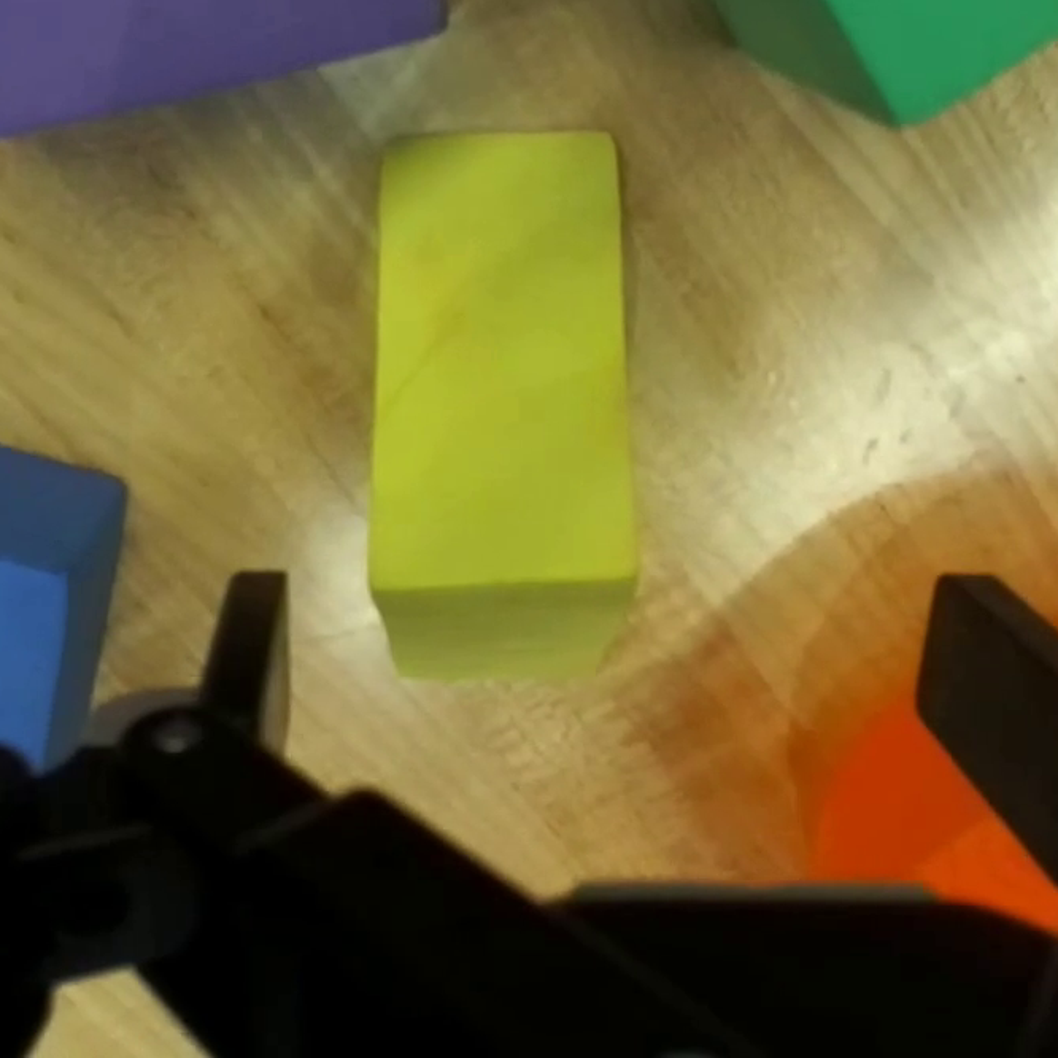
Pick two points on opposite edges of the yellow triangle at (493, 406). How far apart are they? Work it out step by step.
Physical size ~ 3.7 cm
Endpoints: (374, 406), (628, 406)
Apparent size = 628 - 374 = 254 px
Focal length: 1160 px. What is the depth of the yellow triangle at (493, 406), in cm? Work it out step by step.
Depth = focal length * physical size / apparent size = 1160 * 3.7 / 254 = 16.9 cm
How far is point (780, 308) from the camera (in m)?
0.197
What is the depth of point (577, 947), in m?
0.078
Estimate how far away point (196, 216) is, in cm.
19.8
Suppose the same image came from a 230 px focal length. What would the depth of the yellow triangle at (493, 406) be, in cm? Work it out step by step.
Depth = focal length * physical size / apparent size = 230 * 3.7 / 254 = 3.4 cm
